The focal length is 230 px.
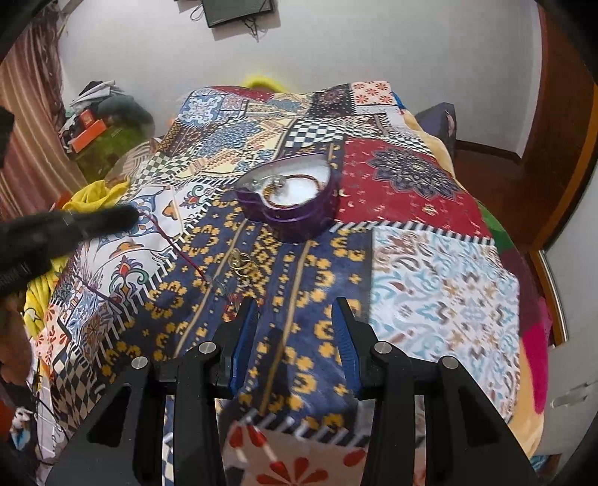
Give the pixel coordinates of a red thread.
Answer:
[175, 245]

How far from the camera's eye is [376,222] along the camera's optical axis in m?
0.184

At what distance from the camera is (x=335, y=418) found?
9.7cm

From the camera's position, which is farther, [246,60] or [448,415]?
[246,60]

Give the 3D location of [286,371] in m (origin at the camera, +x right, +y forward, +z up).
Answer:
(-0.003, 0.121, -0.072)

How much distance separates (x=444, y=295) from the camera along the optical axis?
0.124m

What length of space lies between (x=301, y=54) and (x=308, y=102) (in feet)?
2.378

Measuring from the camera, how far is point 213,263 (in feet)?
0.650

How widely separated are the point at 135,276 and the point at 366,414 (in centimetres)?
21.6

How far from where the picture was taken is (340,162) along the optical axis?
26.1 centimetres

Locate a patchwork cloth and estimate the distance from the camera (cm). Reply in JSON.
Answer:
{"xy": [441, 261], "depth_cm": 13.7}

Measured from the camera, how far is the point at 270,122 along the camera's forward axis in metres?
0.376

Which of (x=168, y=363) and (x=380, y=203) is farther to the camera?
(x=380, y=203)

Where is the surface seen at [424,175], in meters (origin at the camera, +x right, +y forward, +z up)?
(0.149, 0.219, 0.080)

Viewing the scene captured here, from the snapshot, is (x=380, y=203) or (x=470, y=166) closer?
(x=380, y=203)

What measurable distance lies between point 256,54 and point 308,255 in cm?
144.3

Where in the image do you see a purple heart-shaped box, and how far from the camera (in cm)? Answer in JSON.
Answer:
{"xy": [289, 196], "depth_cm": 20.9}

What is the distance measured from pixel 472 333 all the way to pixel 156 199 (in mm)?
372

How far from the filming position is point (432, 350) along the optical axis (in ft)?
0.349

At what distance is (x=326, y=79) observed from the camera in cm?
111.5
